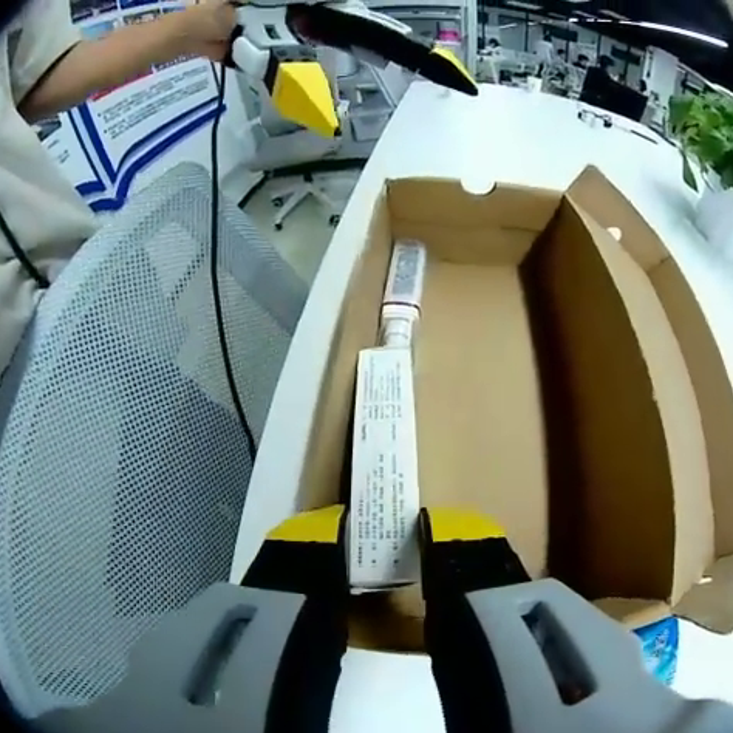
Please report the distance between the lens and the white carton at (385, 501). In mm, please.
123 mm
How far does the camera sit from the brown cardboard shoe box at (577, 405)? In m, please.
0.193 m
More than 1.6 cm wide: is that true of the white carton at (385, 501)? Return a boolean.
true
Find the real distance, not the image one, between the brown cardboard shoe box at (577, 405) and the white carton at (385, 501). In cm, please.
15.0 cm
